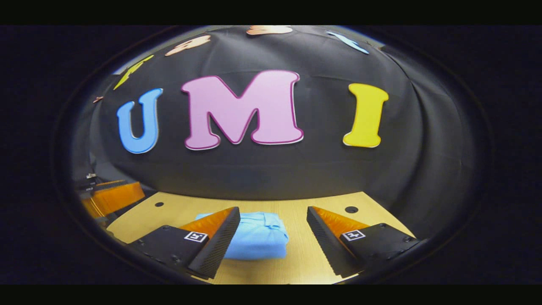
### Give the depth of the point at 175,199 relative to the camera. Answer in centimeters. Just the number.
52.3

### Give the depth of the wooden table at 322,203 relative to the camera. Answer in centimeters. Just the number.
50.5

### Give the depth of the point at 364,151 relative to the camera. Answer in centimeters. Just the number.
40.1

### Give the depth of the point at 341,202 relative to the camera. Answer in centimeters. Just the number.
48.8

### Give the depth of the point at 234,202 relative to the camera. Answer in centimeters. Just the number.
55.3

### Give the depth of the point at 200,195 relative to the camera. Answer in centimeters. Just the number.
50.8

